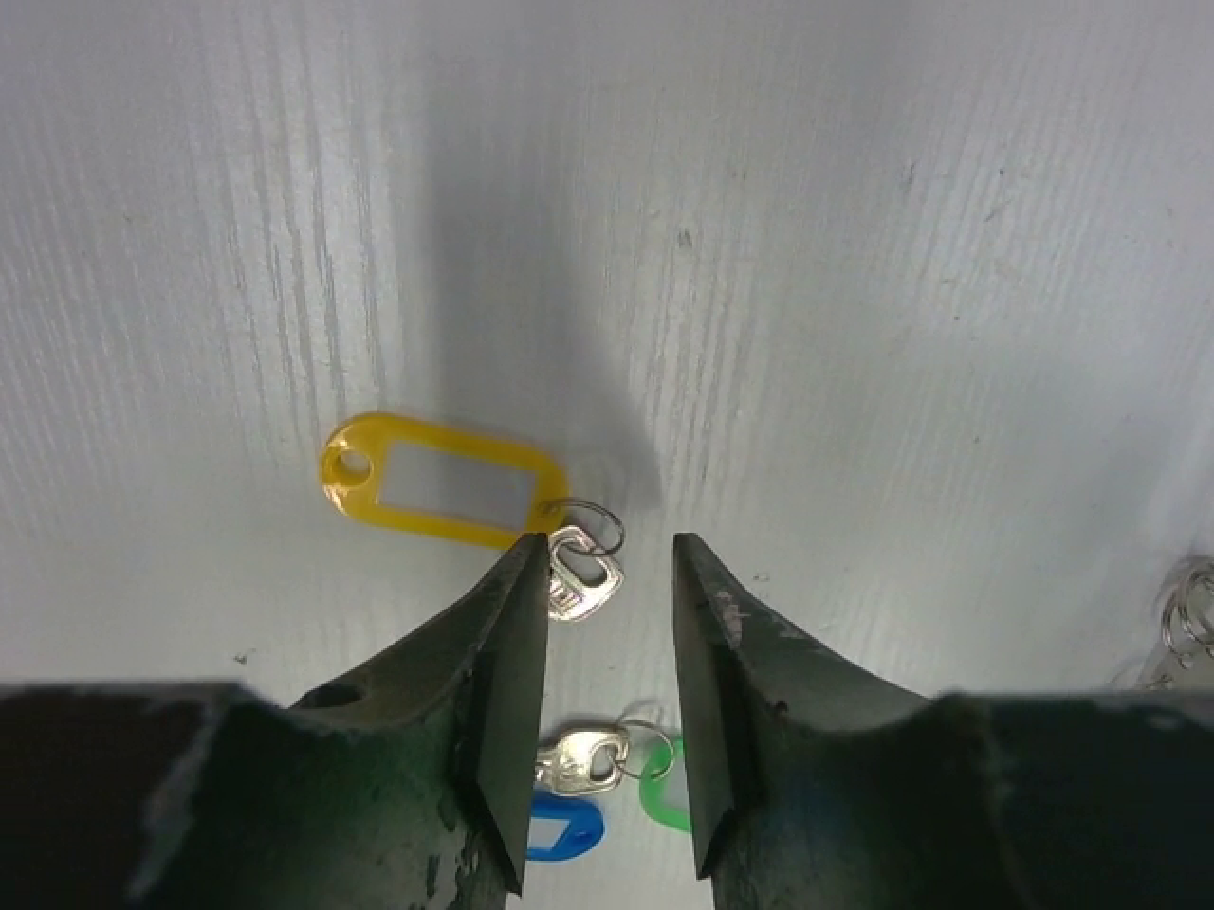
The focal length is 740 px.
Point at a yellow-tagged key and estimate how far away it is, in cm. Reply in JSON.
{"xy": [361, 444], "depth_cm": 14.2}
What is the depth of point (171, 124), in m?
0.114
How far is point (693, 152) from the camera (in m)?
0.129
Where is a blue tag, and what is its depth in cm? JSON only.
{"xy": [583, 829], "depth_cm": 19.8}
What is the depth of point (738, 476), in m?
0.160
